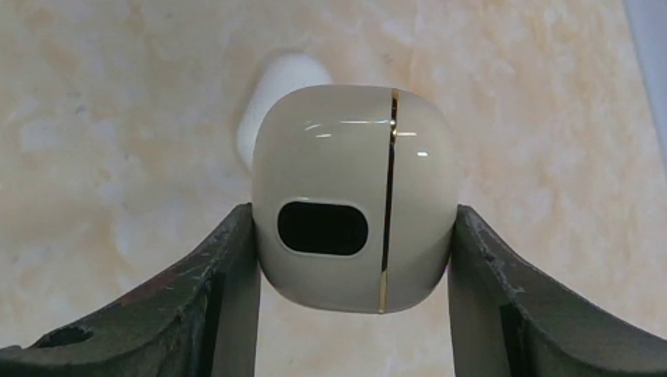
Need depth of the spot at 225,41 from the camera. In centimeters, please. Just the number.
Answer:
31
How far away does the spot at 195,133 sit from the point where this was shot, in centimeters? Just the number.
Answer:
30
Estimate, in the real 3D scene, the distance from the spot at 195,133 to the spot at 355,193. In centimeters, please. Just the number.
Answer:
19
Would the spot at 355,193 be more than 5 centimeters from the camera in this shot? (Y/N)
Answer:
Y.
